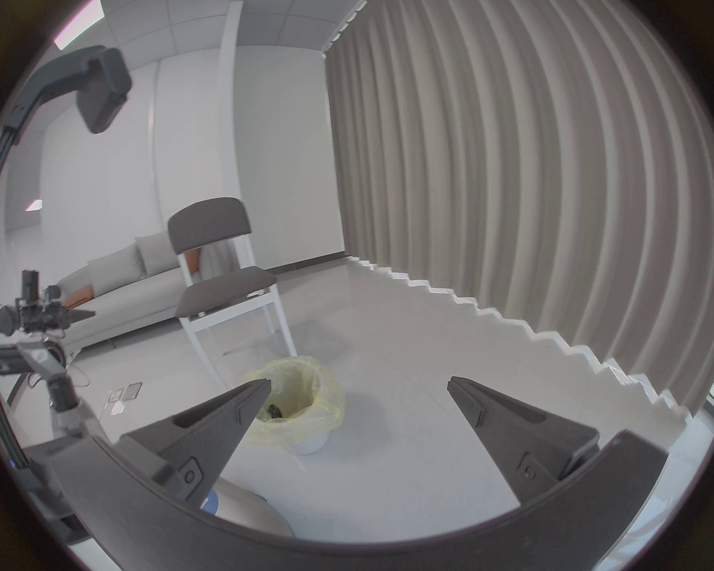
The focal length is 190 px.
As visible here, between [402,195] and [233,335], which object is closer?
[233,335]

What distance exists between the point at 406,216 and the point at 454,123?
0.781 meters

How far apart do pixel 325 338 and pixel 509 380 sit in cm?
90.3

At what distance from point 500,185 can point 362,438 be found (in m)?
1.241

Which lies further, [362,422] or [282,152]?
[282,152]

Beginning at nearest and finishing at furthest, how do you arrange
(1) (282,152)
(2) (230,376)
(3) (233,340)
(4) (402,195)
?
(2) (230,376), (3) (233,340), (4) (402,195), (1) (282,152)

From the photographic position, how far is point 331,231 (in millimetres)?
2361

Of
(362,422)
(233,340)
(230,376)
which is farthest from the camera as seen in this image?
(233,340)

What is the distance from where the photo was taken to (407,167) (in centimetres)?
121.9

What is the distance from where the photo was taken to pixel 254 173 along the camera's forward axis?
1.733 metres

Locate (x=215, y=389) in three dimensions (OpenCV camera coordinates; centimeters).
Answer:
(-65.3, 47.9, 70.2)

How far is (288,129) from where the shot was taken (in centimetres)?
173.3

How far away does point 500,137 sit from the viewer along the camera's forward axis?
2.165 ft

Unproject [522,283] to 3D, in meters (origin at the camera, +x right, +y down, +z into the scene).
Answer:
(0.855, -0.014, 0.808)

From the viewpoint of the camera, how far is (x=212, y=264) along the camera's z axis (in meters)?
1.190

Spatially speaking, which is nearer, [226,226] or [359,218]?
[226,226]

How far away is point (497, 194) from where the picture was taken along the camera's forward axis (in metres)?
0.790

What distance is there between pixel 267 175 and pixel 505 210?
7.075ft

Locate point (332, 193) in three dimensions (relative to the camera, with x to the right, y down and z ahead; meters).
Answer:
(-0.299, -1.138, 2.229)

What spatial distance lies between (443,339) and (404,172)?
123.5cm

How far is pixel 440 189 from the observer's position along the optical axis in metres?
1.106

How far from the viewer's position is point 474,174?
887 millimetres

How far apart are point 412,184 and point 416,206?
156 mm
